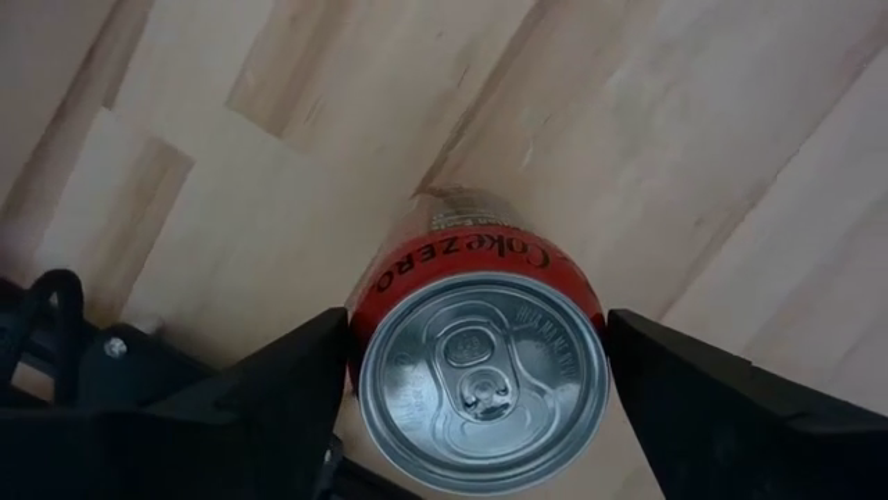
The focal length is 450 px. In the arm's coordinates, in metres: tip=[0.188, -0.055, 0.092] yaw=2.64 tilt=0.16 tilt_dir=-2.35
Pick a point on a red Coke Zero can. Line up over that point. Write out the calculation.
Red Coke Zero can: pixel (477, 368)
Spot straight below the gripper: (488, 332)
Error right in the image ≈ -0.003 m
Error up in the image ≈ -0.004 m
Image right, in the arm's axes = (cos(yaw), sin(yaw)) = (cos(2.64), sin(2.64)) = (-0.877, 0.481)
Image up, in the arm's axes = (-sin(yaw), cos(yaw)) = (-0.481, -0.877)
Move = error right × image right + error up × image up = -0.003 × (-0.877, 0.481) + (-0.004) × (-0.481, -0.877) = (0.005, 0.002) m
New position = tip + move = (0.188, -0.055) + (0.005, 0.002) = (0.193, -0.053) m
Length of the move = √(0.005² + 0.002²) = 0.005 m
Lined up to begin with (within 0.02 m)? 0.005 < 0.02, so yes
